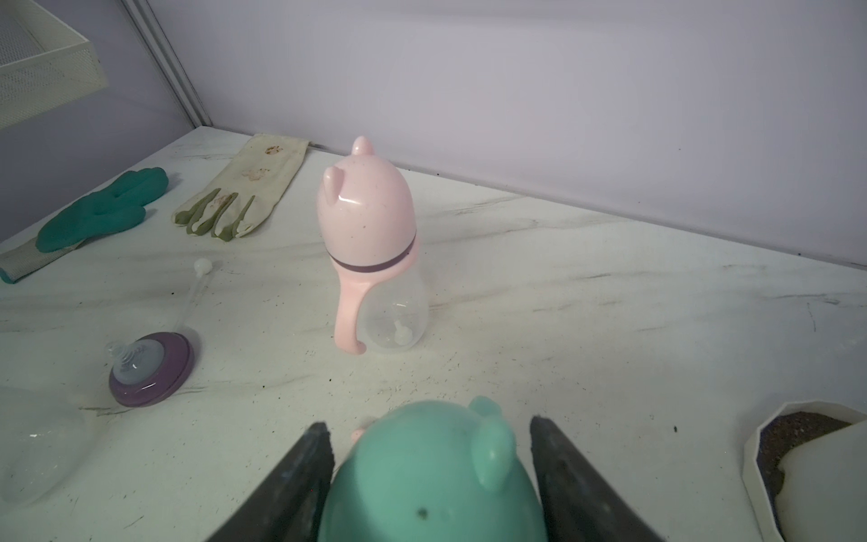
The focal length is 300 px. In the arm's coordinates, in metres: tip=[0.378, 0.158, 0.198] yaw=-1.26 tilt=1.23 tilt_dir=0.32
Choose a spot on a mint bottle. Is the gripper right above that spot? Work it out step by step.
Mint bottle: pixel (431, 479)
Where the gripper would land: (430, 438)
Gap right in the image ≈ 0.000 m
Gap up in the image ≈ -0.015 m
Image right, in the arm's axes = (cos(yaw), sin(yaw)) = (cos(-1.26), sin(-1.26)) = (0.306, -0.952)
Image up, in the arm's axes = (-sin(yaw), cos(yaw)) = (0.952, 0.306)
Move = gap right · image right + gap up · image up = 0.000 · (0.306, -0.952) + (-0.015) · (0.952, 0.306) = (-0.014, -0.005) m
New position = tip + move = (0.378, 0.158) + (-0.014, -0.005) = (0.364, 0.153) m
Distance to move = √((-0.014)² + (-0.005)²) = 0.015 m
Lined up (within 0.02 m)? 0.015 < 0.02, so yes
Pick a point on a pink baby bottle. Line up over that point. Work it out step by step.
Pink baby bottle: pixel (375, 253)
Where the gripper would land: (430, 438)
Gap right in the image ≈ -0.038 m
Gap up in the image ≈ 0.113 m
Image right, in the arm's axes = (cos(yaw), sin(yaw)) = (cos(-1.26), sin(-1.26)) = (0.306, -0.952)
Image up, in the arm's axes = (-sin(yaw), cos(yaw)) = (0.952, 0.306)
Move = gap right · image right + gap up · image up = -0.038 · (0.306, -0.952) + 0.113 · (0.952, 0.306) = (0.096, 0.071) m
New position = tip + move = (0.378, 0.158) + (0.096, 0.071) = (0.474, 0.229) m
Distance to move = √(0.096² + 0.071²) = 0.119 m
Lined up already (within 0.02 m)? 0.119 ≥ 0.02, so no
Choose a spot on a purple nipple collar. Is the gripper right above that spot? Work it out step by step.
Purple nipple collar: pixel (150, 368)
Where the gripper would land: (430, 438)
Gap right in the image ≈ -0.265 m
Gap up in the image ≈ 0.099 m
Image right, in the arm's axes = (cos(yaw), sin(yaw)) = (cos(-1.26), sin(-1.26)) = (0.306, -0.952)
Image up, in the arm's axes = (-sin(yaw), cos(yaw)) = (0.952, 0.306)
Move = gap right · image right + gap up · image up = -0.265 · (0.306, -0.952) + 0.099 · (0.952, 0.306) = (0.013, 0.283) m
New position = tip + move = (0.378, 0.158) + (0.013, 0.283) = (0.391, 0.441) m
Distance to move = √(0.013² + 0.283²) = 0.283 m
Lined up (within 0.02 m)? 0.283 ≥ 0.02, so no
